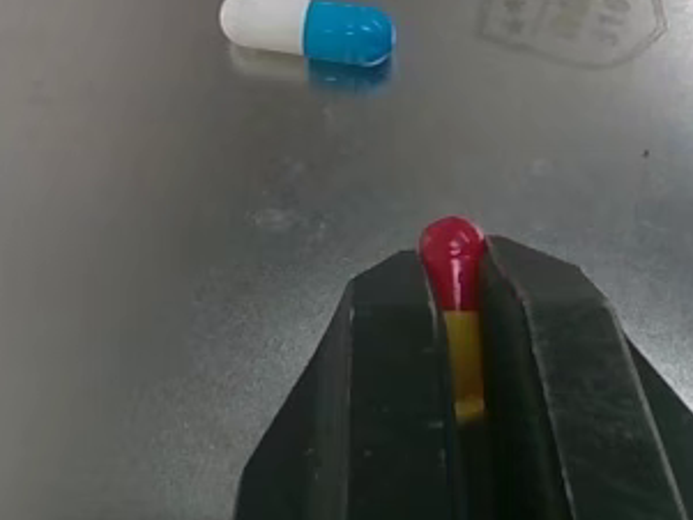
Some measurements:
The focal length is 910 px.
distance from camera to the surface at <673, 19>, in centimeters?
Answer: About 11.2 centimeters from the camera.
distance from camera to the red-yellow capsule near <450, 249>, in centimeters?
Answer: About 10.4 centimeters from the camera.
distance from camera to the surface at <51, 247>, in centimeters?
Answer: About 10.8 centimeters from the camera.
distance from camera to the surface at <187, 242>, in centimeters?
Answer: About 10.7 centimeters from the camera.
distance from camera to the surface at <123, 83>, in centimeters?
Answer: About 11.4 centimeters from the camera.
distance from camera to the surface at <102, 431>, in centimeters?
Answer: About 10.1 centimeters from the camera.
